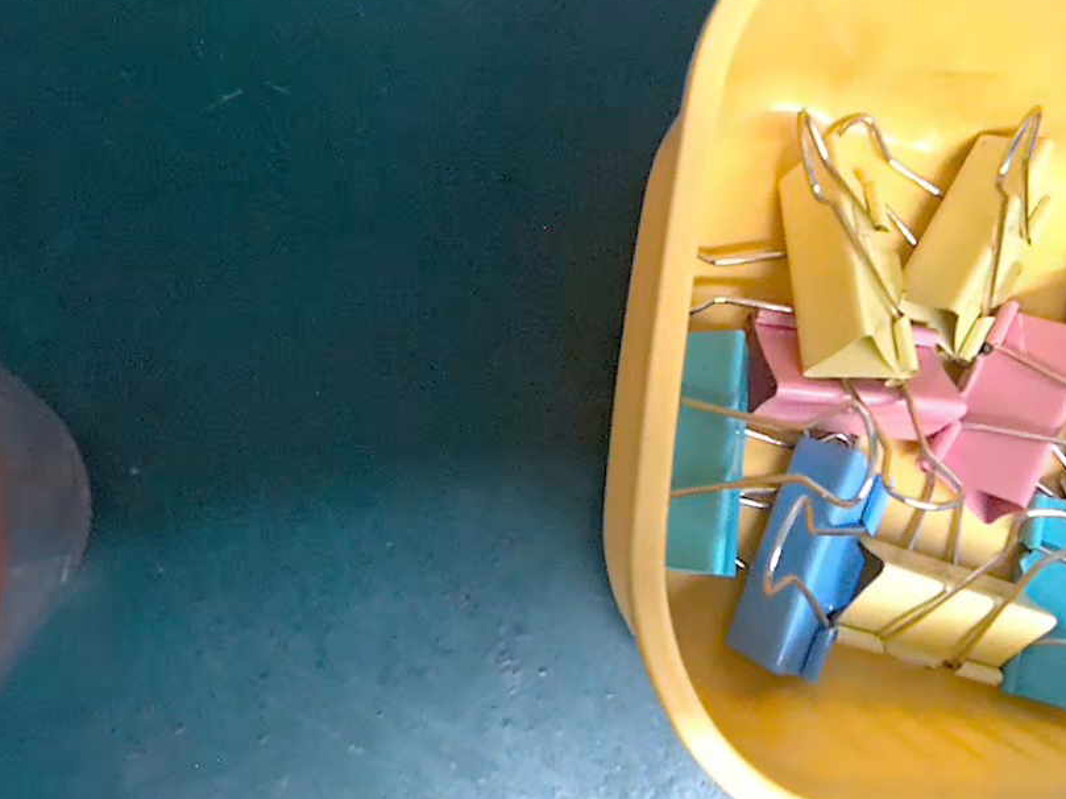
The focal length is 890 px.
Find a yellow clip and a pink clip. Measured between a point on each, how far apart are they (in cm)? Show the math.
Yellow clip: pixel (965, 269), depth ≈ 21.3 cm
Pink clip: pixel (1008, 396), depth ≈ 22.1 cm
Gap across the image ≈ 3.1 cm
Depth gap = 22.1 - 21.3 = 0.8 cm
Straight-line distance = sqrt(gap across the image^2 + depth gap^2) = sqrt(3.1^2 + 0.8^2) = 3.2 cm
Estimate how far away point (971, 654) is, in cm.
22.5
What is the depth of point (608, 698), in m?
0.209
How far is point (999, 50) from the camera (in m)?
0.198
